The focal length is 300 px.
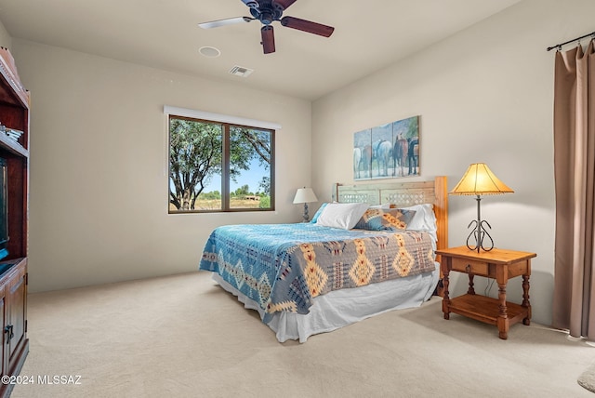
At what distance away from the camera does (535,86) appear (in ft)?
8.50

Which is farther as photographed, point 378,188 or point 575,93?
point 378,188

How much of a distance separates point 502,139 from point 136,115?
4.19 m

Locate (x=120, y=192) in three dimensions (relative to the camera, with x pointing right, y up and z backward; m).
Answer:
(-2.25, 0.09, -3.85)

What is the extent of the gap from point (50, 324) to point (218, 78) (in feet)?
11.4

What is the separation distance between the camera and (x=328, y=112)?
5.02 m

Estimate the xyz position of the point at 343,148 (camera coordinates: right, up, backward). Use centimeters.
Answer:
(72, 79, -472)

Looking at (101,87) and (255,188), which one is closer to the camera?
(101,87)

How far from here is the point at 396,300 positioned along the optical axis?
2.86 m

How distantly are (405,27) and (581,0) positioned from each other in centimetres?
134

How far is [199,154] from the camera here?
4.52 m

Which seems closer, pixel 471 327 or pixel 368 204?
pixel 471 327

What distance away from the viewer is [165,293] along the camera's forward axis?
335 cm

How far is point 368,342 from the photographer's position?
2197 mm

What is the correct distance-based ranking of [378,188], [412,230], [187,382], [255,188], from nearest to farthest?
[187,382], [412,230], [378,188], [255,188]

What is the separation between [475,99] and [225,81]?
10.8 ft

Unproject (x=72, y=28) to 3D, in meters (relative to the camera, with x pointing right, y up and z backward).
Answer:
(-2.31, 1.75, -3.11)

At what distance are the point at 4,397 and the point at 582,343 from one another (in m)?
3.55

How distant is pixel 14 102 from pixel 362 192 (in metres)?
3.65

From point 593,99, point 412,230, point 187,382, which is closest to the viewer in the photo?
point 187,382

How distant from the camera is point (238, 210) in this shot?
4734mm

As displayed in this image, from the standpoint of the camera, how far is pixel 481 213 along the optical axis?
2973 mm

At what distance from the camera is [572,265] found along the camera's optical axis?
2.31 m
